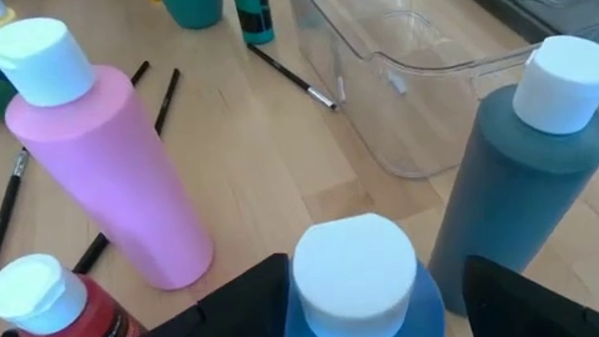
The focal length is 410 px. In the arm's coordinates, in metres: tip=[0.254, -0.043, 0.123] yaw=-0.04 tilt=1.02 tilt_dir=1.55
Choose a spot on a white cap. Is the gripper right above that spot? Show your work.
White cap: at (356, 275)
Going straight down, the gripper lands at: (381, 271)
Error right in the image ≈ -0.007 m
Error up in the image ≈ -0.010 m
Image right, in the arm's axes = (cos(yaw), sin(yaw)) = (cos(-0.04), sin(-0.04)) = (0.999, -0.040)
Image up, in the arm's axes = (-sin(yaw), cos(yaw)) = (0.040, 0.999)
Move = error right × image right + error up × image up = -0.007 × (0.999, -0.040) + (-0.010) × (0.040, 0.999) = (-0.007, -0.010) m
Target = tip + move = (0.254, -0.043) + (-0.007, -0.010) = (0.247, -0.053) m
Distance to move = √((-0.007)² + (-0.010)²) = 0.012 m
Lined up (within 0.02 m)? 0.012 < 0.02, so yes
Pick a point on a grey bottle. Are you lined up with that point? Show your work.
Grey bottle: at (525, 194)
Going straight down, the gripper lands at: (381, 271)
Error right in the image ≈ 0.057 m
Error up in the image ≈ 0.043 m
Image right, in the arm's axes = (cos(yaw), sin(yaw)) = (cos(-0.04), sin(-0.04)) = (0.999, -0.040)
Image up, in the arm's axes = (-sin(yaw), cos(yaw)) = (0.040, 0.999)
Move = error right × image right + error up × image up = 0.057 × (0.999, -0.040) + 0.043 × (0.040, 0.999) = (0.059, 0.041) m
Target = tip + move = (0.254, -0.043) + (0.059, 0.041) = (0.313, -0.002) m
Distance to move = √(0.059² + 0.041²) = 0.072 m
Lined up (within 0.02 m)? 0.072 ≥ 0.02, so no
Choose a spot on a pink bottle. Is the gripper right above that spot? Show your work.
Pink bottle: at (109, 182)
Going straight down, the gripper lands at: (381, 271)
Error right in the image ≈ -0.115 m
Error up in the image ≈ 0.063 m
Image right, in the arm's axes = (cos(yaw), sin(yaw)) = (cos(-0.04), sin(-0.04)) = (0.999, -0.040)
Image up, in the arm's axes = (-sin(yaw), cos(yaw)) = (0.040, 0.999)
Move = error right × image right + error up × image up = -0.115 × (0.999, -0.040) + 0.063 × (0.040, 0.999) = (-0.112, 0.068) m
Target = tip + move = (0.254, -0.043) + (-0.112, 0.068) = (0.142, 0.025) m
Distance to move = √((-0.112)² + 0.068²) = 0.131 m
Lined up (within 0.02 m)? 0.131 ≥ 0.02, so no
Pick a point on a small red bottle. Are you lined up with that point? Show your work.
Small red bottle: at (46, 308)
Going straight down, the gripper lands at: (381, 271)
Error right in the image ≈ -0.127 m
Error up in the image ≈ 0.011 m (measured parallel to the ground, though from here the point appears below the landing spot)
Image right, in the arm's axes = (cos(yaw), sin(yaw)) = (cos(-0.04), sin(-0.04)) = (0.999, -0.040)
Image up, in the arm's axes = (-sin(yaw), cos(yaw)) = (0.040, 0.999)
Move = error right × image right + error up × image up = -0.127 × (0.999, -0.040) + 0.011 × (0.040, 0.999) = (-0.126, 0.016) m
Target = tip + move = (0.254, -0.043) + (-0.126, 0.016) = (0.128, -0.027) m
Distance to move = √((-0.126)² + 0.016²) = 0.127 m
Lined up (within 0.02 m)? 0.127 ≥ 0.02, so no
